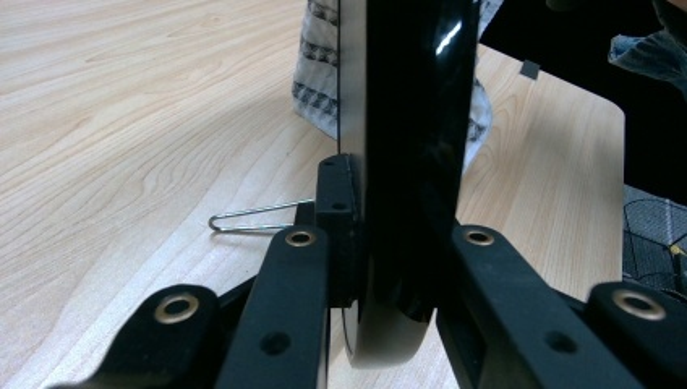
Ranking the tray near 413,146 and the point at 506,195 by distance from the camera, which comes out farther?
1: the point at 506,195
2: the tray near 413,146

1

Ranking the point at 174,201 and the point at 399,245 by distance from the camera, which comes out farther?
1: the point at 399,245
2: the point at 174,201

2

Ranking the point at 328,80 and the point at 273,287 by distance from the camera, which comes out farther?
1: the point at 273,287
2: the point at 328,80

2

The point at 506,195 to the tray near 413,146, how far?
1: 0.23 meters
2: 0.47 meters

1

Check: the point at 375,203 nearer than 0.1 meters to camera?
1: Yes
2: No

1

